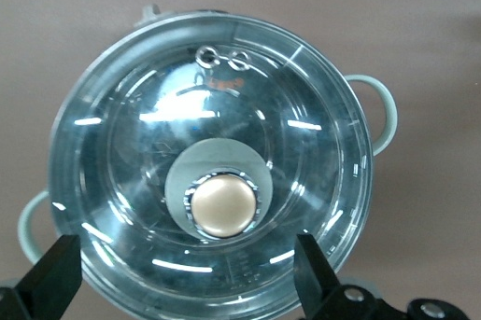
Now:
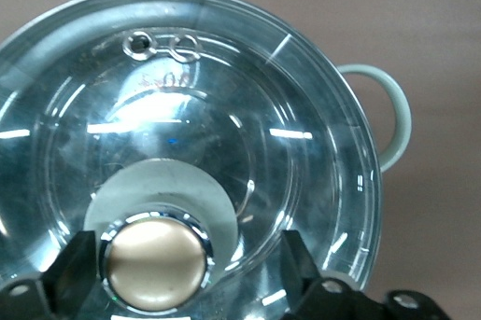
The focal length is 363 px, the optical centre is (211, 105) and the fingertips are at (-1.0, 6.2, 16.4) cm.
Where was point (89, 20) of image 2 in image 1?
[165, 35]
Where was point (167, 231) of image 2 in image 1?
[231, 183]
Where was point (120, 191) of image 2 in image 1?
[192, 160]
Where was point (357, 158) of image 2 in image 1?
[356, 144]
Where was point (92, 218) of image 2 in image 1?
[173, 178]
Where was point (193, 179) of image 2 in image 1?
[244, 152]
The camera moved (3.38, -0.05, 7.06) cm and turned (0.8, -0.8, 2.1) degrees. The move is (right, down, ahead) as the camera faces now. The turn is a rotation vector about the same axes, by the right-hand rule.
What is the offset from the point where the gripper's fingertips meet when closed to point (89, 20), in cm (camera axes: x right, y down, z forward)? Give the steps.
In image 1: (165, 35)
Lens distortion: small
With the camera's turn undone = (165, 35) rotated by (-0.8, 0.8, -2.1) degrees = (168, 42)
Parallax in x = 168 - 89 = 79 px
Pixels from centre = 168 - 211 = -43 px
Depth = (focal length · move right - pixels from centre · move ahead) / parallax = (363 · 3.38 - (-43) · 7.06) / 79 = (1226.94 - (-303.58)) / 79 = 1530.52 / 79 = 19.4 cm
Right of the camera = (x - centre x) · depth / focal length = (89 - 211) · 19.4 / 363 = -6.5 cm
Down from the camera = (y - centre y) · depth / focal length = (20 - 105) · 19.4 / 363 = -4.5 cm
Offset = (right, down, depth) - fingertips = (-6.5, -4.5, 19.4) - (-1.0, 6.2, 16.4) = (-5.5, -10.7, 3.0) cm
Between the fingers? no
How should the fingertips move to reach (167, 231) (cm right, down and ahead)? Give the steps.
In image 1: (231, 183)
Lens distortion: small
With the camera's turn undone = (231, 183) rotated by (-0.8, 0.8, -2.1) degrees = (239, 188)
Parallax in x = 239 - 167 = 72 px
Pixels from centre = 239 - 211 = 28 px
Depth = (focal length · move right - pixels from centre · move ahead) / parallax = (363 · 3.38 - 28 · 7.06) / 72 = (1226.94 - 197.68) / 72 = 1029.26 / 72 = 14.3 cm
Right of the camera = (x - centre x) · depth / focal length = (167 - 211) · 14.3 / 363 = -1.7 cm
Down from the camera = (y - centre y) · depth / focal length = (231 - 105) · 14.3 / 363 = 5.0 cm
Offset = (right, down, depth) - fingertips = (-1.7, 5.0, 14.3) - (-1.0, 6.2, 16.4) = (-0.7, -1.2, -2.1) cm
Between the fingers? maybe
